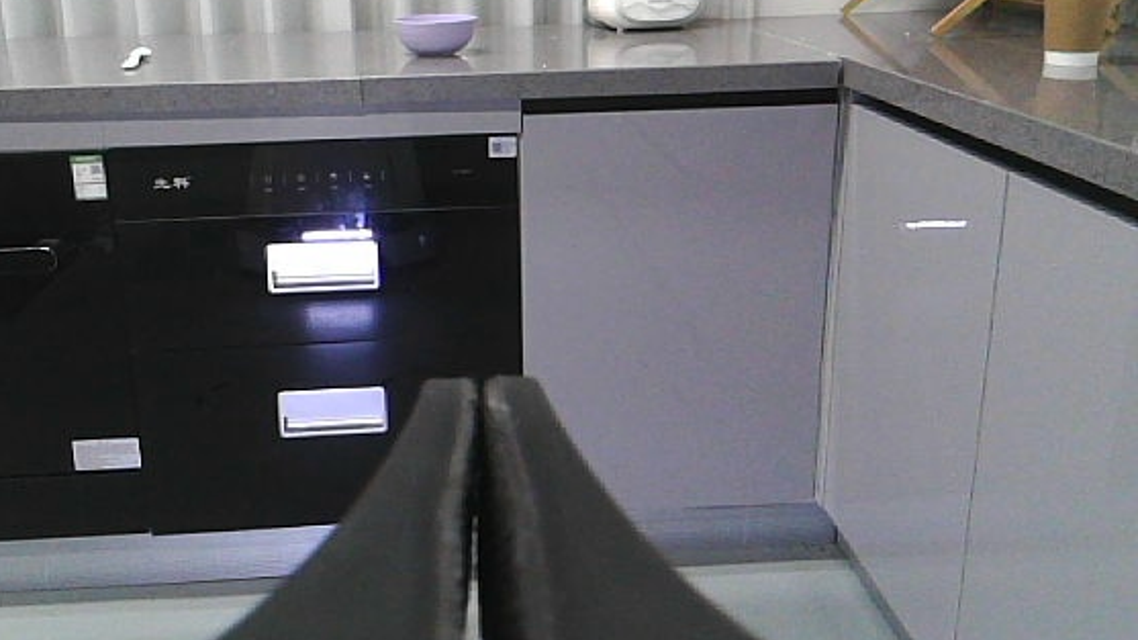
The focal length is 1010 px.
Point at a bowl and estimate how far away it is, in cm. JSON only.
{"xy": [432, 35], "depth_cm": 154.7}
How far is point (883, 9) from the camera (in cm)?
202.8
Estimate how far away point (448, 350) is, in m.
1.534
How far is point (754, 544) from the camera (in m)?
1.657
